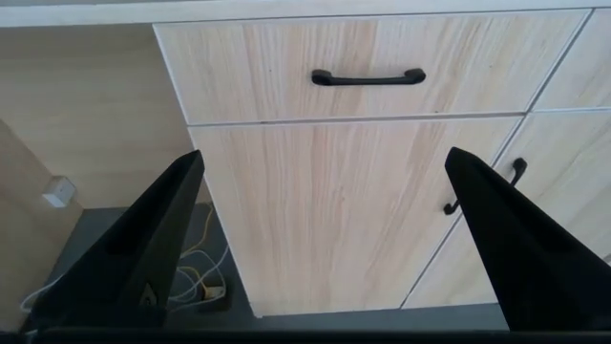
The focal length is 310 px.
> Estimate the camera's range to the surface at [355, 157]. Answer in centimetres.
40.6 centimeters
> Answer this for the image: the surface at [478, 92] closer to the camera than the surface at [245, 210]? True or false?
true
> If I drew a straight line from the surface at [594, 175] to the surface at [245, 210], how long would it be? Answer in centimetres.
56.6 centimeters
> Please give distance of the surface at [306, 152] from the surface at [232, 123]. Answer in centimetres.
9.8 centimeters
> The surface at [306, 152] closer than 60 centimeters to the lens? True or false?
true
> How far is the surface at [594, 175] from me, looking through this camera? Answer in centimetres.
50.9 centimeters
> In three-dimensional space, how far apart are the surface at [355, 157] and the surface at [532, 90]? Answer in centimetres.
20.9 centimeters
